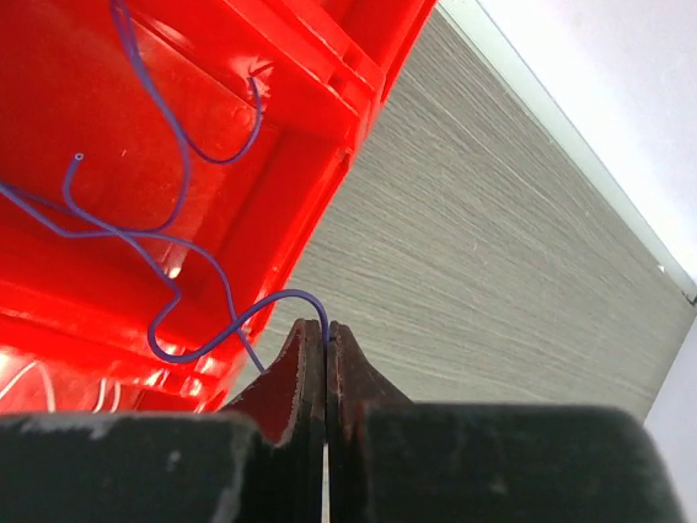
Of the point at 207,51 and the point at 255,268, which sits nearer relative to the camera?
the point at 207,51

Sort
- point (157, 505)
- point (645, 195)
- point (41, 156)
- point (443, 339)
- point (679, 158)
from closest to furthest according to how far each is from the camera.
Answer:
point (157, 505)
point (41, 156)
point (443, 339)
point (679, 158)
point (645, 195)

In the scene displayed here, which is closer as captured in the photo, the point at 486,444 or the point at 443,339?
the point at 486,444

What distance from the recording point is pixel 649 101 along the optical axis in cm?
35.9

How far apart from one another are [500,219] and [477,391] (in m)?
0.157

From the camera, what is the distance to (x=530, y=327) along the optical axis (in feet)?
1.504

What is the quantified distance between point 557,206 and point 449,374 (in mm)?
177

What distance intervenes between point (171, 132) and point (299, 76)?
7.8cm

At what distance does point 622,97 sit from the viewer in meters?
0.368

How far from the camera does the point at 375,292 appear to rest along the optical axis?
0.325 meters

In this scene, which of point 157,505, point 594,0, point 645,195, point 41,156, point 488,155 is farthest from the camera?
point 645,195

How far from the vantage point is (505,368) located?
1.478 ft

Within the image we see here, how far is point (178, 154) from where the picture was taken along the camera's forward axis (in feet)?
0.735

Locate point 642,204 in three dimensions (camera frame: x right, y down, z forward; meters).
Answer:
(0.327, -0.063, 0.545)

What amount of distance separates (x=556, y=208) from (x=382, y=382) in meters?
0.386

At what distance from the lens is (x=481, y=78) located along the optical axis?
0.332m

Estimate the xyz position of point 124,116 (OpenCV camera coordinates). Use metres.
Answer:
(-0.097, -0.063, 0.206)

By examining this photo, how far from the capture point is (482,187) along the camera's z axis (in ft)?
1.191

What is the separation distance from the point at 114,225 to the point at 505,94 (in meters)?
0.278

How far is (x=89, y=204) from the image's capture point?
0.207 m

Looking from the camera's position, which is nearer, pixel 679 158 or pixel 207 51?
pixel 207 51

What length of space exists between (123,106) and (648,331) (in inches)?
26.73

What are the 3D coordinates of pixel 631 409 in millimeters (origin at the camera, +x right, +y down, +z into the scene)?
(401, 209, 684)
